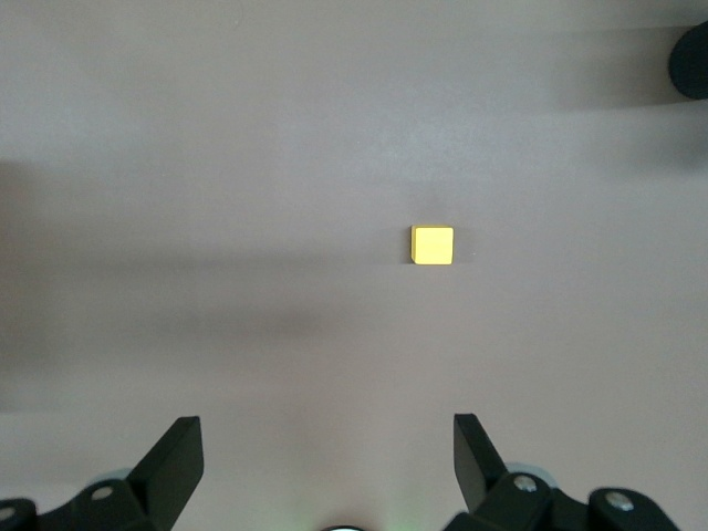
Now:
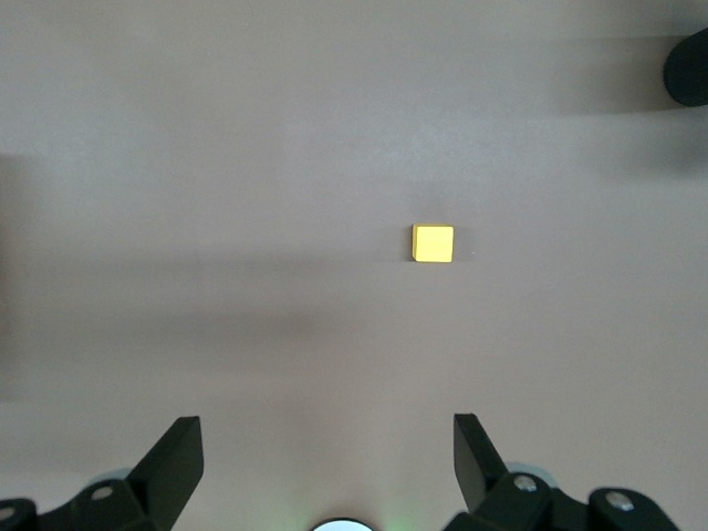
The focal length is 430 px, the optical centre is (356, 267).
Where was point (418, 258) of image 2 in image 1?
[418, 260]
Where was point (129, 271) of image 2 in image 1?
[123, 277]
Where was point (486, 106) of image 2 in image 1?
[485, 103]
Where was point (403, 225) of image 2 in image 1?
[401, 226]
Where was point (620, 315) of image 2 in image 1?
[625, 315]
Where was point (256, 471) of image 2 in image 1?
[256, 478]
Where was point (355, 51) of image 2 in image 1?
[350, 48]
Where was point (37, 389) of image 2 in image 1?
[32, 399]
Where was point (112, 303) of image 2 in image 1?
[106, 310]
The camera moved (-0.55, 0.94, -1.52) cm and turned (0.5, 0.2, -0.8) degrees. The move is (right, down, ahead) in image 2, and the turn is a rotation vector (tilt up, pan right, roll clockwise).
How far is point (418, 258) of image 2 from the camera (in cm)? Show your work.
Match in image 1: (418, 260)
Lens distortion: small
With the camera's turn undone = (418, 260) rotated by (-0.5, -0.2, 0.8) degrees = (417, 265)
Shift in y = 265 - 258 = 7 px, too small to triangulate
Depth by eye ≈ 60.0 cm
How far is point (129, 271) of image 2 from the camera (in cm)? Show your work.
Match in image 1: (123, 277)
Lens distortion: small
With the camera's turn undone = (123, 277) rotated by (-0.5, -0.2, 0.8) degrees = (121, 278)
Shift in x = 121 - 129 = -8 px, too small to triangulate
Depth by eye ≈ 65.5 cm
